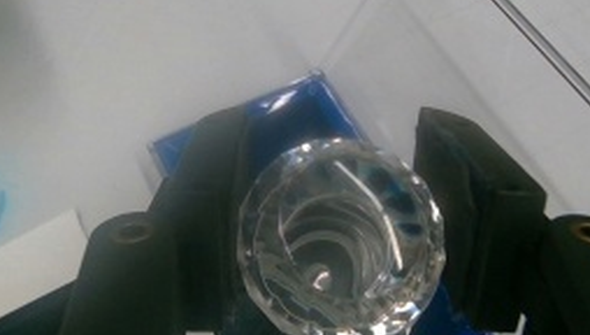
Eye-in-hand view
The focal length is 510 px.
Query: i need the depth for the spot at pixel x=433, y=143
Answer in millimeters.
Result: 94 millimeters, roughly.
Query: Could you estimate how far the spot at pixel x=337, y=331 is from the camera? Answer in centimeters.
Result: 8.0 centimeters, roughly.
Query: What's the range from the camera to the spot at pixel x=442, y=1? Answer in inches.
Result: It's about 11.3 inches away.
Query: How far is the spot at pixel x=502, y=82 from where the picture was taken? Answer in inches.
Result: It's roughly 10.4 inches from the lens.
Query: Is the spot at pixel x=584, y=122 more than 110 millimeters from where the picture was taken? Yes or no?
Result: yes
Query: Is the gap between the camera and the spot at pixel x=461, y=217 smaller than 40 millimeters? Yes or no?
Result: no
